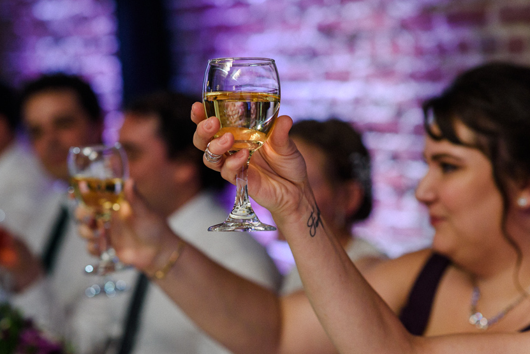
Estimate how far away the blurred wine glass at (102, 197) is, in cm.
191.8
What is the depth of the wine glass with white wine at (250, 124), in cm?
159.7
